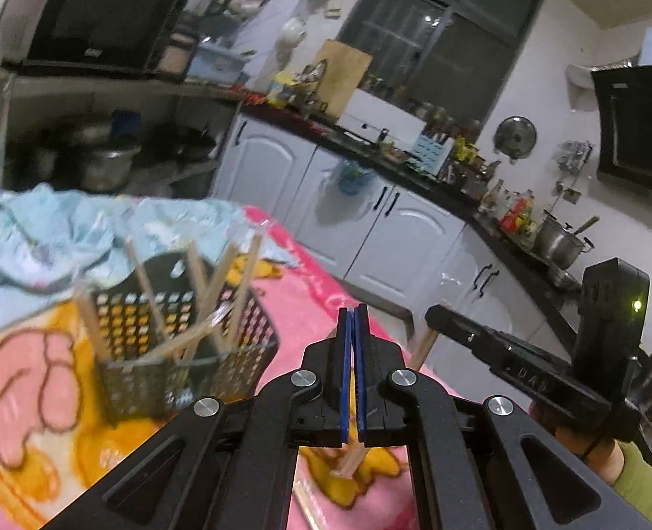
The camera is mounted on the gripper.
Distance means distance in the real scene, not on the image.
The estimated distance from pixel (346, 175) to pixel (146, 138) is 3.2 feet.
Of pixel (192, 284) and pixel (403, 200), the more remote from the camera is pixel (403, 200).
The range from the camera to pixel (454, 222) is 4.6 feet.
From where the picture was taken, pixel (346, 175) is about 4.2 feet away.
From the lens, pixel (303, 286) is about 1.9 feet away.
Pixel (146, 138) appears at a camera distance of 3.9 feet.
